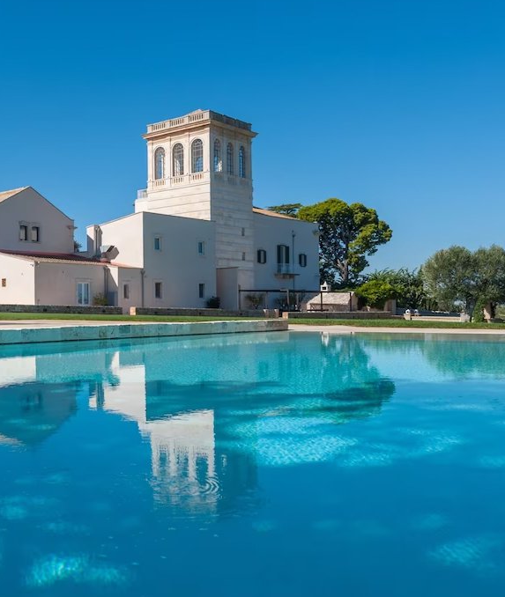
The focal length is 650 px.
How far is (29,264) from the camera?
30494mm

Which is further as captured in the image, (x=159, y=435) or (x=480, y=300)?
(x=480, y=300)

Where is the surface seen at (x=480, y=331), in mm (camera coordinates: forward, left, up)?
(26476, -9269, -1341)

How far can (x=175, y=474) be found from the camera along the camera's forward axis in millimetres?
5865

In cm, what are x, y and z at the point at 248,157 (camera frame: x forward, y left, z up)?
(4525, 31, 982)

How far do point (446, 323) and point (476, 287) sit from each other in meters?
14.7

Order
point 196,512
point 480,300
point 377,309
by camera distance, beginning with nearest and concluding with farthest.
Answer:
point 196,512 → point 480,300 → point 377,309

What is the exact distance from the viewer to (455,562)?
13.6 ft

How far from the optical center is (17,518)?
4.83 meters

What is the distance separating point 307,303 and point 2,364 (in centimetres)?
3186

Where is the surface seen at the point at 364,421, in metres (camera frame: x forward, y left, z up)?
(8.52, -1.46, -1.60)

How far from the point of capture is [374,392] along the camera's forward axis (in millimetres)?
11142

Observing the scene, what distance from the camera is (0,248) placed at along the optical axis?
3360 centimetres

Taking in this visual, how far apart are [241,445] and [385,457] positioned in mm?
1527

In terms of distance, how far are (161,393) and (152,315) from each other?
789 inches

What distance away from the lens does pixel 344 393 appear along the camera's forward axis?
1107cm

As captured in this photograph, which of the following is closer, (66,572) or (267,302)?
(66,572)

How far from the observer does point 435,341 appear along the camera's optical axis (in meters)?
22.9

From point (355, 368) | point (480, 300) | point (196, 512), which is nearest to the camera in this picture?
point (196, 512)

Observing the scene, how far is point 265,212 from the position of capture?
162 feet

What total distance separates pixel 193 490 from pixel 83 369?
9.04 metres

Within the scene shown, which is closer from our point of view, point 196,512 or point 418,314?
point 196,512

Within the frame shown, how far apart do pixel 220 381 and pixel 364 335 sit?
14.5 metres
